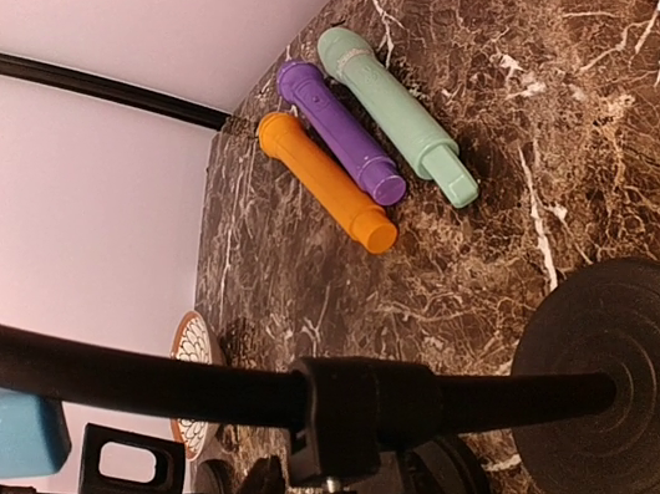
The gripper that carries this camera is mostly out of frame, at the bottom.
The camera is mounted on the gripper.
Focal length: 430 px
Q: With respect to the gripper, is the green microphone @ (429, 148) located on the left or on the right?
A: right
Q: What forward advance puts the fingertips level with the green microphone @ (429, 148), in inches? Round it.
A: 7in in the pointing direction.
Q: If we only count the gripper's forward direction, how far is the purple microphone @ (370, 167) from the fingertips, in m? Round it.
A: Approximately 0.23m.
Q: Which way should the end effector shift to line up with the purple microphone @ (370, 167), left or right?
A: For the purple microphone @ (370, 167), it's right.
